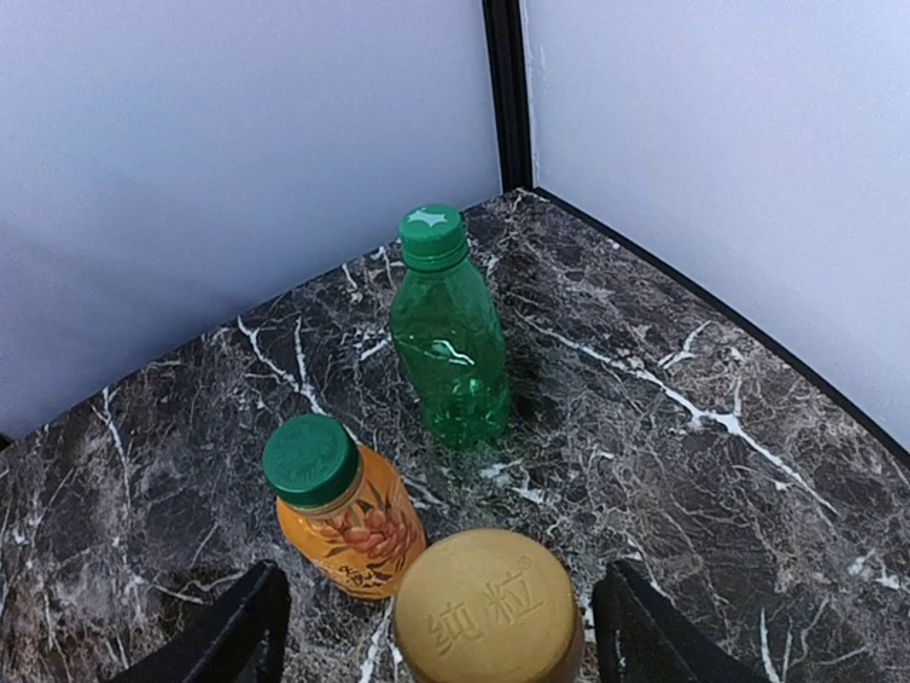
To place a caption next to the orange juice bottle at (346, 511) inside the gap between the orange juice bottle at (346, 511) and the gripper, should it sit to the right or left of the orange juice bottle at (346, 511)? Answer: right
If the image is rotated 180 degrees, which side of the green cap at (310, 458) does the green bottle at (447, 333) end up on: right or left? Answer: left
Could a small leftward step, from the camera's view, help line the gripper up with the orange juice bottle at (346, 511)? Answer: yes
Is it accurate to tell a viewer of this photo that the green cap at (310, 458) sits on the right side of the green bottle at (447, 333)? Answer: no
